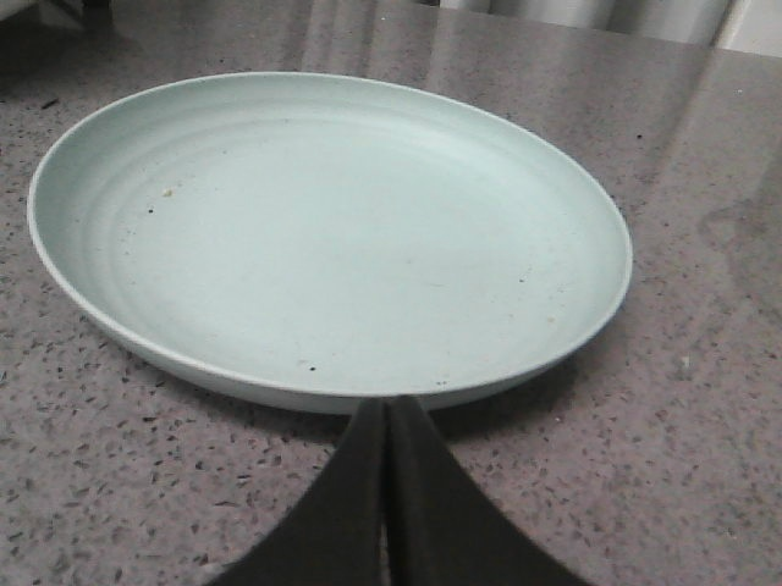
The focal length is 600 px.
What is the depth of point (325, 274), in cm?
21.2
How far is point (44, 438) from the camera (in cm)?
14.9
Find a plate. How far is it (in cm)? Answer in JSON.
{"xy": [299, 241], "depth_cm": 22.6}
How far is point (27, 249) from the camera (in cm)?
20.2
